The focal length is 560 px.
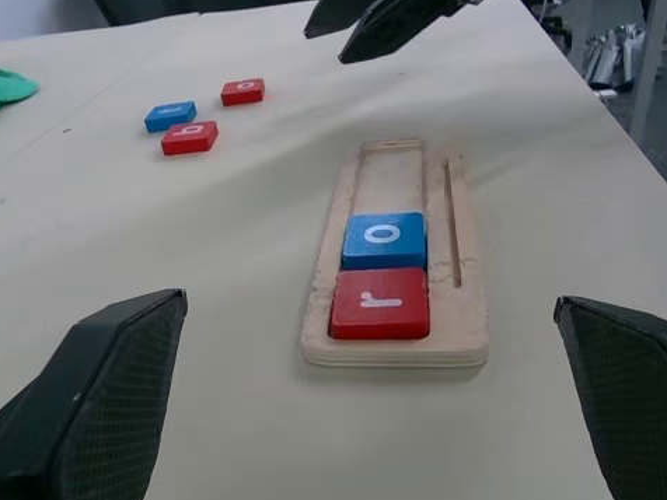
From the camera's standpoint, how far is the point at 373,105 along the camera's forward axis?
350 millimetres

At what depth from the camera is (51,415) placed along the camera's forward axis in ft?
0.196

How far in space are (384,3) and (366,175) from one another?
0.097 m

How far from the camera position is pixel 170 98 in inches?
16.87

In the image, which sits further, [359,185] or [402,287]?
[359,185]

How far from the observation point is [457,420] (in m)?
0.148

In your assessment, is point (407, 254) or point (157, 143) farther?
point (157, 143)

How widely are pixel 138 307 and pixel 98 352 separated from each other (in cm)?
1.7

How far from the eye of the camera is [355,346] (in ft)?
0.550

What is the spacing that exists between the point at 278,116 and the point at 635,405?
1.030 ft

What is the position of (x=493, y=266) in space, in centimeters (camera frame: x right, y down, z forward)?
(6.0, 0.6, 20.3)

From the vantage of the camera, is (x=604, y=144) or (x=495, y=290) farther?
(x=604, y=144)

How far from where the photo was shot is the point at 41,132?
0.407 metres

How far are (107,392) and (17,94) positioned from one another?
0.505 metres

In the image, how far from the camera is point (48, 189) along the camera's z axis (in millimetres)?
317

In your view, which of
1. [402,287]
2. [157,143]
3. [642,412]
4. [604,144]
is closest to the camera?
[642,412]

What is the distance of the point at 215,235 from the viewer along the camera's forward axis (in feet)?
0.806

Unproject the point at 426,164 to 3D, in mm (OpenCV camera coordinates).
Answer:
(45, -41, 265)

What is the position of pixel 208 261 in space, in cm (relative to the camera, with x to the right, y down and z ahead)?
(-5.2, 0.5, 22.9)

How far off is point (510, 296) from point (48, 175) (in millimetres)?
285

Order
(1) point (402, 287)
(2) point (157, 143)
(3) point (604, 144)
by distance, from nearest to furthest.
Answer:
(1) point (402, 287), (3) point (604, 144), (2) point (157, 143)

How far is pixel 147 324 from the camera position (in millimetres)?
83

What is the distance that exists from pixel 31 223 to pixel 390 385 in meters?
0.219
